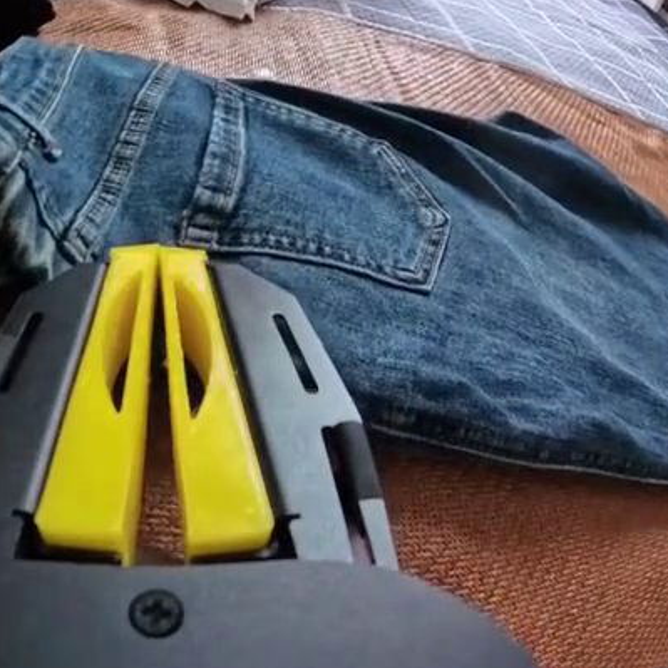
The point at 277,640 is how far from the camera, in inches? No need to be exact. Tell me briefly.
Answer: The point at 277,640 appears at a camera distance of 2 in.
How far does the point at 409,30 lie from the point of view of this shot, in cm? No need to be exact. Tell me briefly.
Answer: Measured from the camera, the point at 409,30 is 87 cm away.
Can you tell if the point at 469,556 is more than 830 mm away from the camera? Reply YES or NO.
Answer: NO
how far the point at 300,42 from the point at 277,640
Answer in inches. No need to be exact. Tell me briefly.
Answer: The point at 300,42 and the point at 277,640 are 32 in apart.
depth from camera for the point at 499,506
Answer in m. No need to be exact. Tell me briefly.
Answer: Looking through the camera, the point at 499,506 is about 0.37 m away.
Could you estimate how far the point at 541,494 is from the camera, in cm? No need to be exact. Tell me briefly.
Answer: In this image, the depth of the point at 541,494 is roughly 39 cm.
